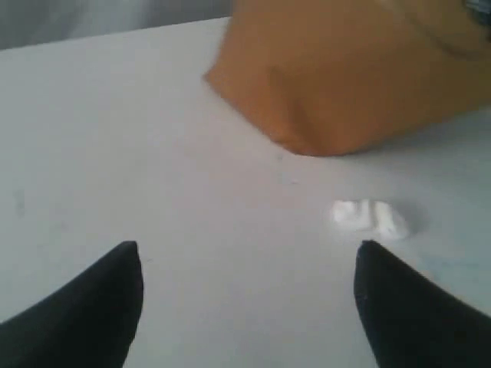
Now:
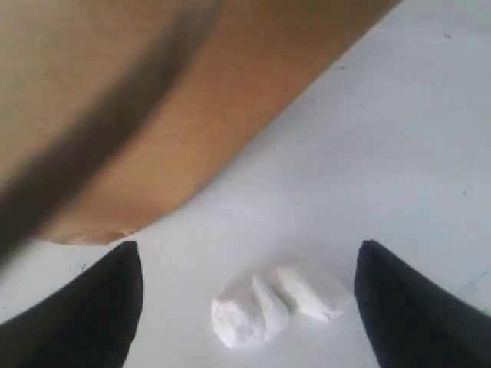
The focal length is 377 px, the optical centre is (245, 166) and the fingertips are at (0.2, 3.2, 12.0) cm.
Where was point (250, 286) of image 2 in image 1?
[360, 203]
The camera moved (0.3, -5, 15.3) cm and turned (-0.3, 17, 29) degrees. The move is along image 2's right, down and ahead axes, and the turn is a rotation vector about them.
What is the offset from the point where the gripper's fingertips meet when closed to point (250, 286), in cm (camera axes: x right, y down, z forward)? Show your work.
In image 1: (360, 203)
Lens distortion: small
Corrected for the turn = (360, 203) rotated by (0.3, -17, -29) degrees = (252, 169)
Disparity in y = 169 - 286 = -117 px
Pixels from centre = 169 - 166 = 3 px
Depth = (focal length * move down - pixels from centre * move ahead) / disparity = (377 * (-5) - 3 * 15.3) / (-117) = (-1885 - 45.9) / (-117) = -1930.9 / (-117) = 16.5 cm
Right of the camera = (x - centre x) * depth / focal length = (250 - 245) * 16.5 / 377 = 0.2 cm
Down from the camera = (y - centre y) * depth / focal length = (286 - 166) * 16.5 / 377 = 5.3 cm
From the fingertips = (right, down, depth) - fingertips = (0.2, 5.3, 16.5) - (0.2, 3.2, 12.0) = (0.0, 2.1, 4.5) cm
If I closed now, would that point be between the fingertips? no
